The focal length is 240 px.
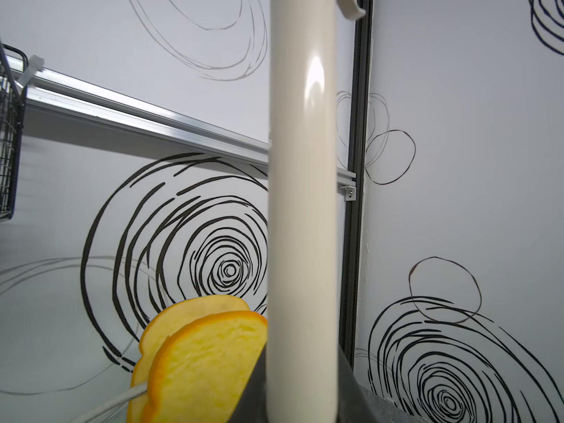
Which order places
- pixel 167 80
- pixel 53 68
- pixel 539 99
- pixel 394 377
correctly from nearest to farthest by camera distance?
1. pixel 53 68
2. pixel 167 80
3. pixel 539 99
4. pixel 394 377

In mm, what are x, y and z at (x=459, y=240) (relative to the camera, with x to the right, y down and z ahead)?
(328, 51, 411)

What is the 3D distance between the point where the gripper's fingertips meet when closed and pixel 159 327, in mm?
152

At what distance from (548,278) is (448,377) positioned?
23.1cm

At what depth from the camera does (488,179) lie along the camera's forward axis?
0.384 meters

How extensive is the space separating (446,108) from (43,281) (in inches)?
25.31

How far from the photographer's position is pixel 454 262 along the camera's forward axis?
0.414 metres

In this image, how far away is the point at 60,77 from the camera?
0.741ft

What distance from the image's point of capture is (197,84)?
1.103ft

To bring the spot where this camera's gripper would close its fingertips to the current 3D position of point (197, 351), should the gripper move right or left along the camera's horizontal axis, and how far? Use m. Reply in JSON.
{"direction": "left", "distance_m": 0.064}

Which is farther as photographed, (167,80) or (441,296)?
(441,296)

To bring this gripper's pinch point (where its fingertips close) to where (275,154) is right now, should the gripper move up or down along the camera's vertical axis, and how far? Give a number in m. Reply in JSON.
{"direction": "up", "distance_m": 0.065}

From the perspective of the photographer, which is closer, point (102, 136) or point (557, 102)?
point (102, 136)

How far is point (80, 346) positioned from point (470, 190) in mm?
598

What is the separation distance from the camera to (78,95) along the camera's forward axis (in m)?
0.235

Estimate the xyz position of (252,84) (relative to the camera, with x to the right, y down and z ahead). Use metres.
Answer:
(-0.047, -0.194, 0.395)

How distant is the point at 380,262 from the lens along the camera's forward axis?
1.722 feet

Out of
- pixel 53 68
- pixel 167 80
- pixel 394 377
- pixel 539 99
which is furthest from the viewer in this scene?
pixel 394 377

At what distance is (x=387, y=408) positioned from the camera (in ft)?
1.352

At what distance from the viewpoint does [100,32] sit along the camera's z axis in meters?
0.270

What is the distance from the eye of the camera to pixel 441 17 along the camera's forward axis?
45.9 centimetres

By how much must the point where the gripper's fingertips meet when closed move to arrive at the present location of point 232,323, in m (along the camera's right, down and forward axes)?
(-0.045, 0.030, 0.093)

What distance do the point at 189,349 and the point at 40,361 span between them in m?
0.205

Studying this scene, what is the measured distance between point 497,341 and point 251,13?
64.6 cm

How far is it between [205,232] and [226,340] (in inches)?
7.74

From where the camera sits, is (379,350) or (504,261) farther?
(379,350)

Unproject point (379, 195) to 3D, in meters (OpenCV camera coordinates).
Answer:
(0.229, -0.035, 0.538)
